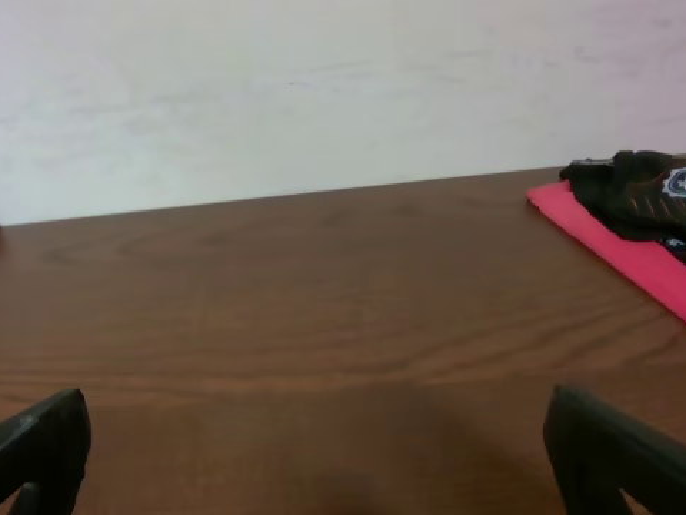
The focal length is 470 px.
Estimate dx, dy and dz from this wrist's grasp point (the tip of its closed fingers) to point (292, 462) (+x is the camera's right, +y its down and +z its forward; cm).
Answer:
(-2.4, 8.7, 17.8)

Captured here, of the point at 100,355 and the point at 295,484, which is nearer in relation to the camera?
the point at 295,484

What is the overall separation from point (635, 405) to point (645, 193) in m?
0.218

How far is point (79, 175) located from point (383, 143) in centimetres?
39.0

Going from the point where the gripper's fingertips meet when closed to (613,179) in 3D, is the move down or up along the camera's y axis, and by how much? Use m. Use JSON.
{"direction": "up", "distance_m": 0.109}

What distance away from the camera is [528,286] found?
0.396 metres

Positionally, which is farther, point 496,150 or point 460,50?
point 496,150

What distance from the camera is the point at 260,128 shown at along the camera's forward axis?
0.553m

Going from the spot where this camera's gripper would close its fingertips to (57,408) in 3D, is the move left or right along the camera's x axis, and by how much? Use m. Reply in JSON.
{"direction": "left", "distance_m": 0.046}

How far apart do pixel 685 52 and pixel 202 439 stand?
0.622m

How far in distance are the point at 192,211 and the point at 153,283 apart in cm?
16.2

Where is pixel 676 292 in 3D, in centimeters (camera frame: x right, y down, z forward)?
(24.8, 2.6, 36.0)

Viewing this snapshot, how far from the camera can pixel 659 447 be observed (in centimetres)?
7.1

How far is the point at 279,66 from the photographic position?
1.704ft

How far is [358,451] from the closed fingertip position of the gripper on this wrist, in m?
0.199

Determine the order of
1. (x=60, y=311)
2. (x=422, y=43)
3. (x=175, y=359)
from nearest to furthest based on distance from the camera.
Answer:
(x=175, y=359)
(x=60, y=311)
(x=422, y=43)

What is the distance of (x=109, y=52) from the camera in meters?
0.504

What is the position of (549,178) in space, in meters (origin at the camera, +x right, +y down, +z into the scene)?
(0.245, -0.095, 0.566)

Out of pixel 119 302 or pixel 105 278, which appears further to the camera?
pixel 105 278

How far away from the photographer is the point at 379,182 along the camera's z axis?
0.593 m

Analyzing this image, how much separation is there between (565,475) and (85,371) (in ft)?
1.178

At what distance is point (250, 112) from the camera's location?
1.781 feet

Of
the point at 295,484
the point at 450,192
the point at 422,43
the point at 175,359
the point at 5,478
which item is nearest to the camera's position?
the point at 5,478

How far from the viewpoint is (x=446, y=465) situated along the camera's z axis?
0.868 ft

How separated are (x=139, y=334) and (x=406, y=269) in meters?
0.243

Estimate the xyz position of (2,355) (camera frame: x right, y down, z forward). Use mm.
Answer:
(-291, 84, 375)

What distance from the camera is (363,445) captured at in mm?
280
